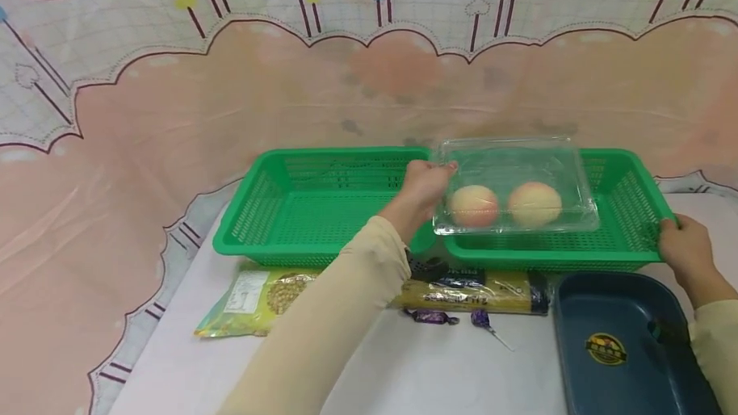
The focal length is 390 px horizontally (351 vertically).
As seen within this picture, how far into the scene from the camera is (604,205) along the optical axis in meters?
0.692

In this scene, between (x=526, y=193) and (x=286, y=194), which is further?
(x=286, y=194)

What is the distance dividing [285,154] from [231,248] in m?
0.233

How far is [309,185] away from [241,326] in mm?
329

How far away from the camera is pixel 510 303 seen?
1.879 ft

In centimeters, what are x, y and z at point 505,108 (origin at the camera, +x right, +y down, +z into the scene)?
(23.3, -18.7, 62.8)

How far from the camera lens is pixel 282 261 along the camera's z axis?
68.2 centimetres

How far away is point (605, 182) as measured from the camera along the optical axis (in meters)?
0.679

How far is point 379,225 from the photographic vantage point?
0.433 m

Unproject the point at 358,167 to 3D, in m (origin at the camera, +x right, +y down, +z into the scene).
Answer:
(-0.019, -0.090, 0.783)

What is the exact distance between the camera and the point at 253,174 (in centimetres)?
72.8

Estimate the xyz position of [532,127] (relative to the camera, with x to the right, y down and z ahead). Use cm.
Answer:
(29.3, -15.8, 65.4)

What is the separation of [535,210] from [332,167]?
42.6 centimetres

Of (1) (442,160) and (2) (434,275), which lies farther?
(1) (442,160)

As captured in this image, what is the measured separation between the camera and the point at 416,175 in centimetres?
50.5

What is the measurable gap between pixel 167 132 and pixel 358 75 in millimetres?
319

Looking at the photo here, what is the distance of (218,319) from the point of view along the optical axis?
62.6 cm

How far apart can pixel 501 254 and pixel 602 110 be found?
31.8 centimetres

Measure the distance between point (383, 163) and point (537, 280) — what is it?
1.231ft

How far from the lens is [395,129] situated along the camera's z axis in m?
0.708
